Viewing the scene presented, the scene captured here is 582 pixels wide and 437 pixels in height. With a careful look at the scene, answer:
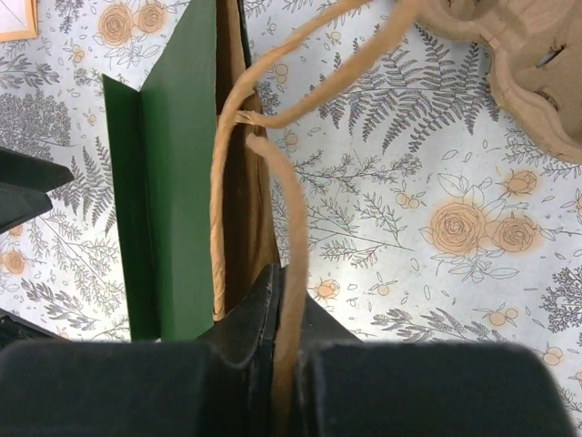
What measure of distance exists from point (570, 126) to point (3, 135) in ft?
1.765

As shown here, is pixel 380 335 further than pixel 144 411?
Yes

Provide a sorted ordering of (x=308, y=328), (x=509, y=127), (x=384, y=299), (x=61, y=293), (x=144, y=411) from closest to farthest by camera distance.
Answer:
(x=144, y=411) → (x=308, y=328) → (x=509, y=127) → (x=384, y=299) → (x=61, y=293)

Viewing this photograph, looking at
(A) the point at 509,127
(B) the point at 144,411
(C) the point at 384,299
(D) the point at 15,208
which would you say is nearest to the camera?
(B) the point at 144,411

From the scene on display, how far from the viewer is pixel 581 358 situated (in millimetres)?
296

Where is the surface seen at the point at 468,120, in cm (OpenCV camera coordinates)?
(13.7, -7.5, 30.5)

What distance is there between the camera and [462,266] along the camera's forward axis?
31.4 cm

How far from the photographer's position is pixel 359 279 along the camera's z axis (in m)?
0.336

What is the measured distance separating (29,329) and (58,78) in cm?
28.2

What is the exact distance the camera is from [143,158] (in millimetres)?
286

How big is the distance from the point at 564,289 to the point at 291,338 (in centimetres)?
29.9

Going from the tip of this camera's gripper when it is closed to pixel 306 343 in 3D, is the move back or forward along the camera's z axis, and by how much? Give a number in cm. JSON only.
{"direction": "back", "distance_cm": 7.3}

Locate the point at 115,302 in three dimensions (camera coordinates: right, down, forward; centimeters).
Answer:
(-18.4, 8.8, 40.5)

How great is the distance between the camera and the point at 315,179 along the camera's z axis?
1.112ft

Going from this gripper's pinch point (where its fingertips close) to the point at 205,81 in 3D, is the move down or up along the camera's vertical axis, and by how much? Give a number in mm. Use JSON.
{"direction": "up", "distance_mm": 78}

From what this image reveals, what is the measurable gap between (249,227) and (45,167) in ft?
0.864

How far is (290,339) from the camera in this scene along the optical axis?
79 millimetres

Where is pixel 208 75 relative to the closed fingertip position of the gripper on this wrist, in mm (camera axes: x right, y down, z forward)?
(-30, -79, 12)

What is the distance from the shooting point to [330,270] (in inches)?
13.46

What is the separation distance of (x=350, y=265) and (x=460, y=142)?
13.1 cm

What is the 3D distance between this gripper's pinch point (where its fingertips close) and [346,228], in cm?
19.4

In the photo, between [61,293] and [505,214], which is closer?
[505,214]

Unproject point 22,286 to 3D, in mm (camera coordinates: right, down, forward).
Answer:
(-307, 77, 437)

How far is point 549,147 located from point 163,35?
332mm

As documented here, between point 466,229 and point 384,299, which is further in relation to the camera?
point 384,299

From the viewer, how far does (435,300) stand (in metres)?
0.321

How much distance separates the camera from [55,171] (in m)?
0.330
